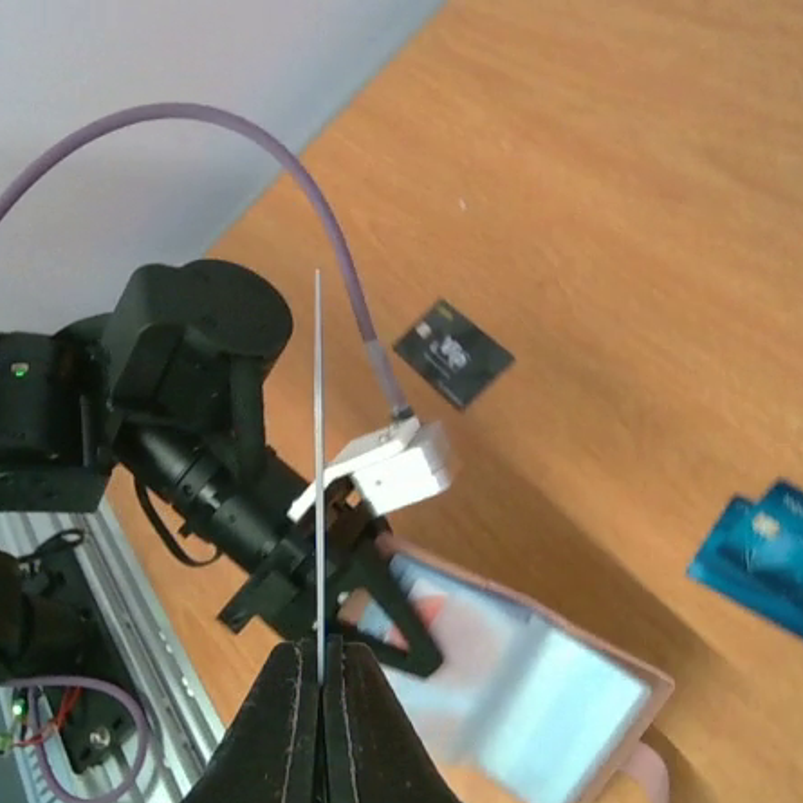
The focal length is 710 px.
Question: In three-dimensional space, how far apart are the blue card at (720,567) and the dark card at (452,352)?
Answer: 0.222 meters

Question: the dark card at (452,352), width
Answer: 0.052 meters

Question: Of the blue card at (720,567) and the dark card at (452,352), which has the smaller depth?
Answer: the blue card

